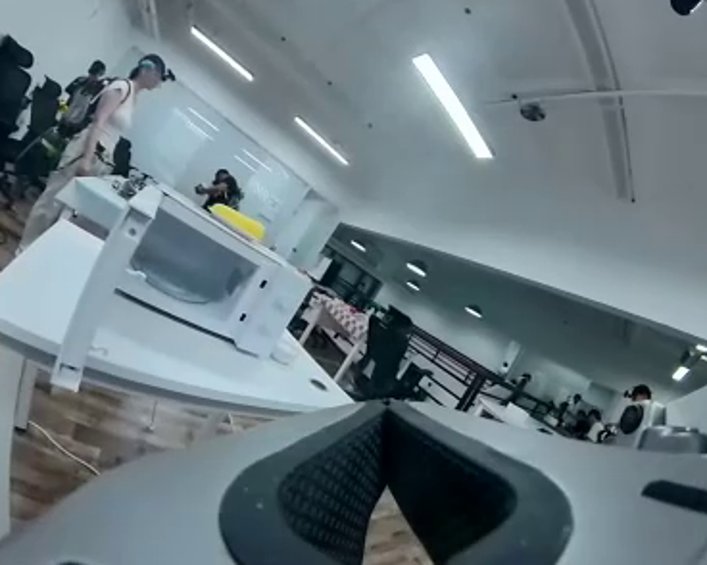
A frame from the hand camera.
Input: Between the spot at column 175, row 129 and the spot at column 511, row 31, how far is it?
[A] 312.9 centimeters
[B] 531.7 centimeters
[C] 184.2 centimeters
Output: B
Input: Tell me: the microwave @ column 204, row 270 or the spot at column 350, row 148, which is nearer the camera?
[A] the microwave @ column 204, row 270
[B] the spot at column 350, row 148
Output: A
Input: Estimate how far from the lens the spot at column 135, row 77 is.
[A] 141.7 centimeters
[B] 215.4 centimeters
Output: A
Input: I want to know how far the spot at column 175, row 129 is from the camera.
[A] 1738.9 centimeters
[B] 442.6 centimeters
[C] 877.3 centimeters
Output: B
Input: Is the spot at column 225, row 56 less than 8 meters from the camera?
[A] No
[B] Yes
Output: B
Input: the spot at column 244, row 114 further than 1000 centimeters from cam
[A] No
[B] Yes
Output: A
